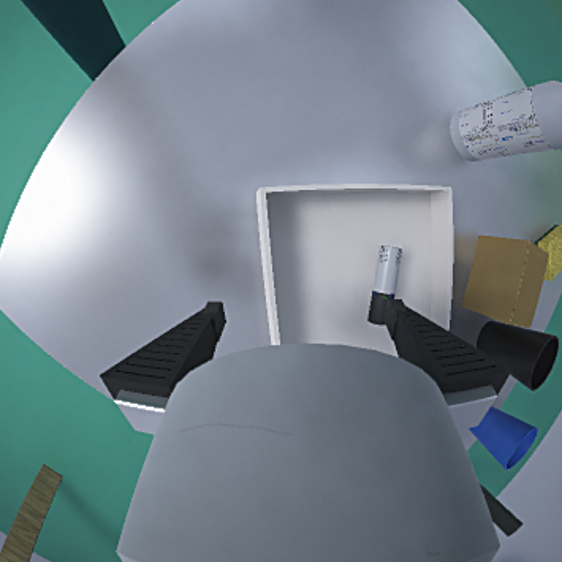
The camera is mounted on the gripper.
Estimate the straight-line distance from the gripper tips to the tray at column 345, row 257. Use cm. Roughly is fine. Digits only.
12
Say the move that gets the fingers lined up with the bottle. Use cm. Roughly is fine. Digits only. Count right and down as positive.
(+19, -12)
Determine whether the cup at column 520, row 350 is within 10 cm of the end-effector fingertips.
no
